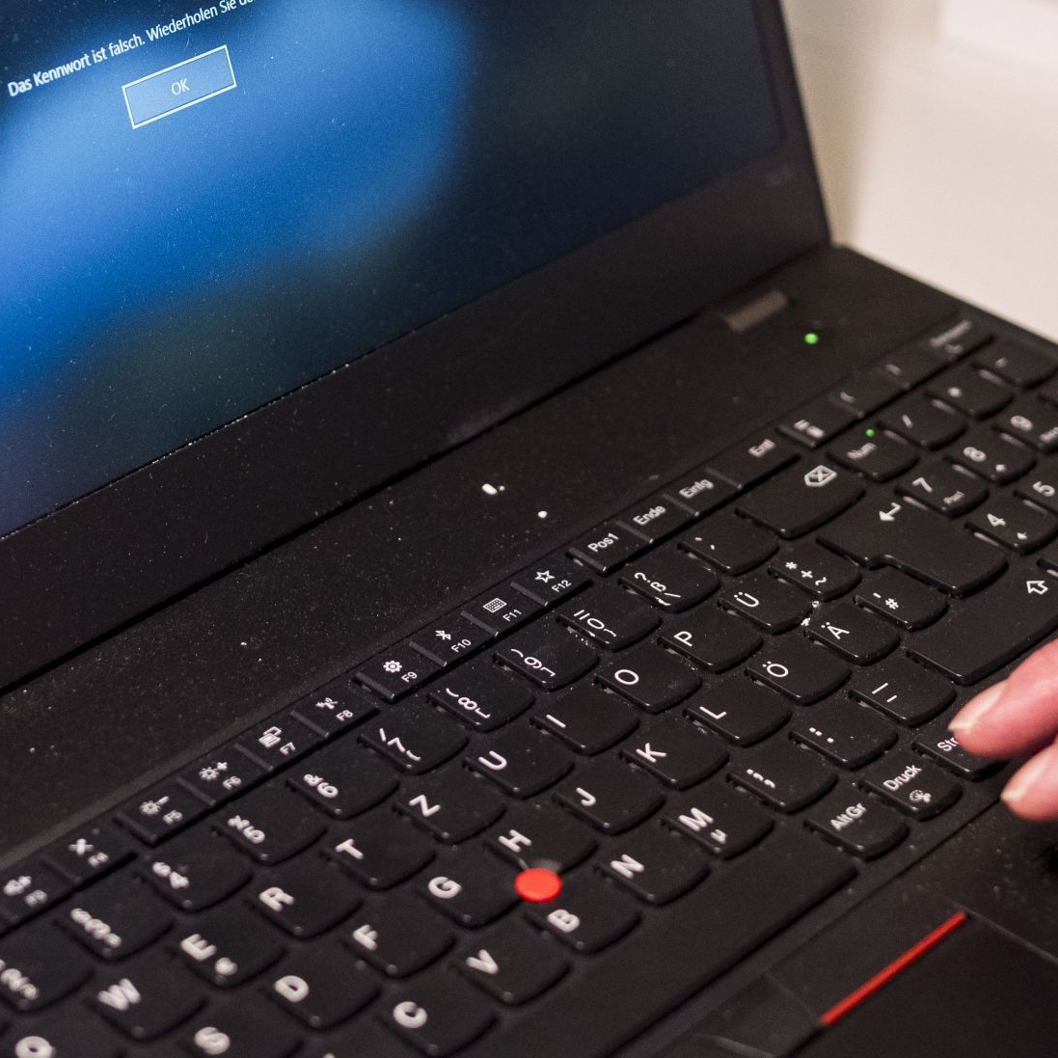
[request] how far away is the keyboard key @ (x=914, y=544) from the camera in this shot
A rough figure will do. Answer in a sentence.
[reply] That's 53 cm.
